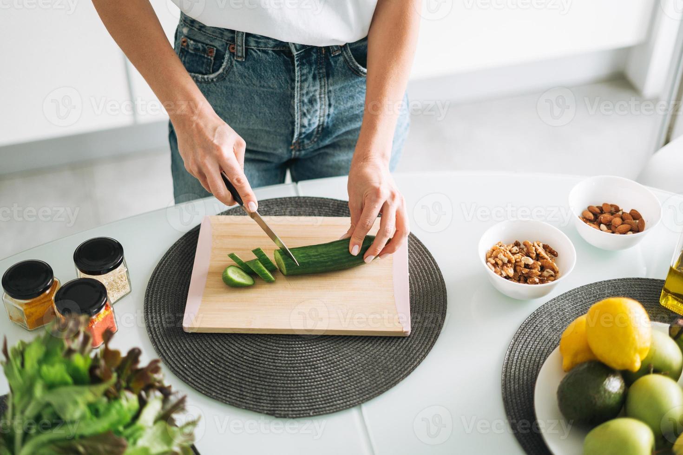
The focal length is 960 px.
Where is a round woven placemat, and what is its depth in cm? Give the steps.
Pixel: (290, 357)
Edges: (148, 332), (435, 338)
Apparent size = sqrt((435 - 148)**2 + (338 - 332)**2) = 287 px
Actual size ~ 34.9 cm
Distance from the camera = focal length * actual size / apparent size = 960 * 34.9 / 287 = 116.7 cm
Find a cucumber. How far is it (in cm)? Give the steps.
Pixel: (322, 257)
Edges: (275, 263), (370, 247)
Apparent size = sqrt((370 - 275)**2 + (263 - 247)**2) = 96 px
Actual size ~ 12.5 cm
Distance from the camera = focal length * actual size / apparent size = 960 * 12.5 / 96 = 125.0 cm
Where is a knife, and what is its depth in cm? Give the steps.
Pixel: (257, 218)
Edges: (220, 171), (298, 264)
Apparent size = sqrt((298 - 220)**2 + (264 - 171)**2) = 121 px
Actual size ~ 15.9 cm
Distance from the camera = focal length * actual size / apparent size = 960 * 15.9 / 121 = 126.1 cm
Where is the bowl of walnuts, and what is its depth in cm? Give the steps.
Pixel: (526, 257)
Edges: (479, 253), (575, 262)
Apparent size = sqrt((575 - 479)**2 + (262 - 253)**2) = 96 px
Actual size ~ 12.8 cm
Distance from the camera = focal length * actual size / apparent size = 960 * 12.8 / 96 = 128.0 cm
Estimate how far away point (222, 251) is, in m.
1.293
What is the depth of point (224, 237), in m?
1.313
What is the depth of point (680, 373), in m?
1.066
